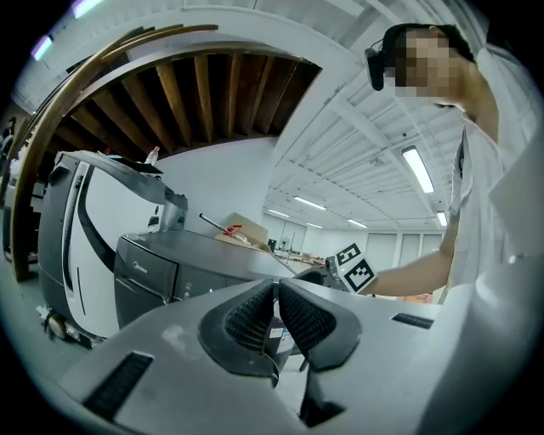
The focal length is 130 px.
What depth does the camera see the point at (170, 272) at? Use inches. Leave out the unit.
=> 9.4
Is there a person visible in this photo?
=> Yes, a person is visible on the right side.
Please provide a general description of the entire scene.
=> The photo shows a wide, fisheye view of a bright indoor room with a white ceiling and strip lights. A grey appliance and a larger black-and-white machine stand on the left beneath a curved wooden structure, while a person in white clothing and dark headgear stands on the right. Black gripper fingers extend into the view from the bottom.
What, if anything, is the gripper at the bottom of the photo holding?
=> Nothing visible
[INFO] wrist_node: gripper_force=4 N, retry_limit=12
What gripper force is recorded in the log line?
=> The recorded gripper force is 4 N.
